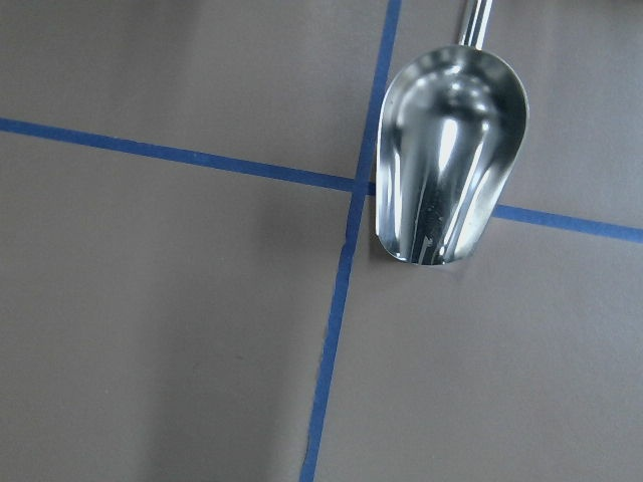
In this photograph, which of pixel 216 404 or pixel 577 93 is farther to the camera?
pixel 577 93

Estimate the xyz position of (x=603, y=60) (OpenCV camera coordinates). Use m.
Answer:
(0.216, -0.138, 0.356)

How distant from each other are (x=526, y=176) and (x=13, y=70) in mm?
401

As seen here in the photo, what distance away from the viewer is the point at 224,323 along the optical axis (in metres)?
0.34

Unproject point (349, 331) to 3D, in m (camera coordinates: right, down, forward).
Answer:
(0.019, 0.067, 0.336)

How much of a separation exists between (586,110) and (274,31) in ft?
0.81

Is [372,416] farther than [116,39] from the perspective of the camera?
No

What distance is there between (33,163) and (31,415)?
185 mm

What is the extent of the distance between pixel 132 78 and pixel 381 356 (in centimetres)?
28.2

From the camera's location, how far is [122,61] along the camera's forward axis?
0.36 metres

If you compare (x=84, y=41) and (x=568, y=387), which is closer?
(x=568, y=387)

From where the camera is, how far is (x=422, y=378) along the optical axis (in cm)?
33.3

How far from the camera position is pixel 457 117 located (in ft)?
1.03

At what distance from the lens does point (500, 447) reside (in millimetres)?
327

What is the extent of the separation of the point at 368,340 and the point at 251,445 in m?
0.11

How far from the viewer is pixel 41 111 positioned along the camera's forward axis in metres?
0.35

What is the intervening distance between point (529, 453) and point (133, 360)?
0.29 meters

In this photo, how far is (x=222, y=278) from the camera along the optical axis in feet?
1.12

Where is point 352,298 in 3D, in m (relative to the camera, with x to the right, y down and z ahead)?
(0.021, 0.043, 0.339)

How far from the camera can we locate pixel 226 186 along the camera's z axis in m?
0.35

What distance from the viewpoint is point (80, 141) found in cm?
35.2
